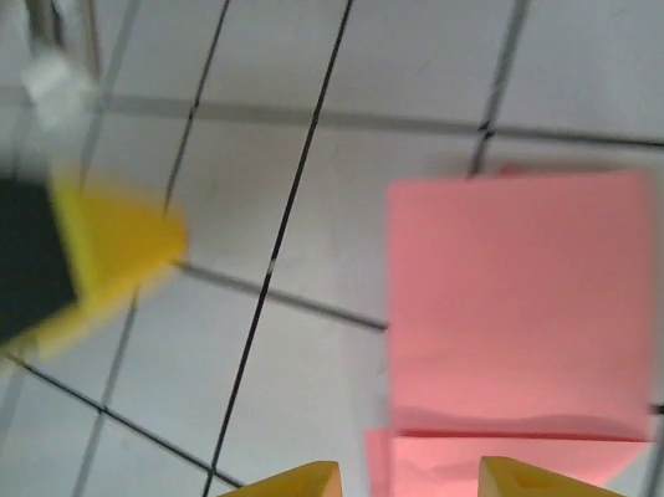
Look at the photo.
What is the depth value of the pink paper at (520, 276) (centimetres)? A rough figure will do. Approximately 20cm.
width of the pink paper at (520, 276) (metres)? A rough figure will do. Approximately 0.10m.
